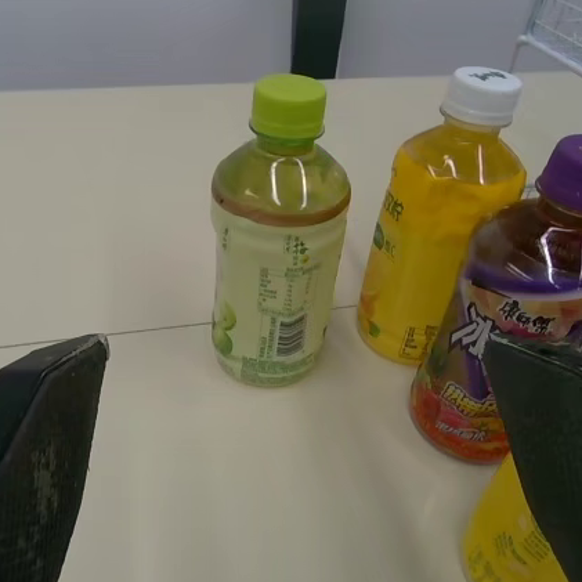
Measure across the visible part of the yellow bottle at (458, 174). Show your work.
Real size ≈ 15.2 cm
Edge pixels: (362, 335), (516, 77)
Size in the image = sqrt((516 - 362)^2 + (335 - 77)^2) = 300 px
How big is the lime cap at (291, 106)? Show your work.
Real size ≈ 2.7 cm
Edge pixels: (253, 103), (324, 110)
Size in the image = sqrt((324 - 253)^2 + (110 - 103)^2) = 71 px
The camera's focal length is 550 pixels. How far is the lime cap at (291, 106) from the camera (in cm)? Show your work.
Distance = focal length * real size / size in the image = 550 * 2.7 / 71 = 20.9 cm
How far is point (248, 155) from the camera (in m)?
0.230
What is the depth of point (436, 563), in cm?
22.6
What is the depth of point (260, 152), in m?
0.226
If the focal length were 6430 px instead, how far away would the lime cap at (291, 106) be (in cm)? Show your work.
Distance = focal length * real size / size in the image = 6430 * 2.7 / 71 = 244.5 cm
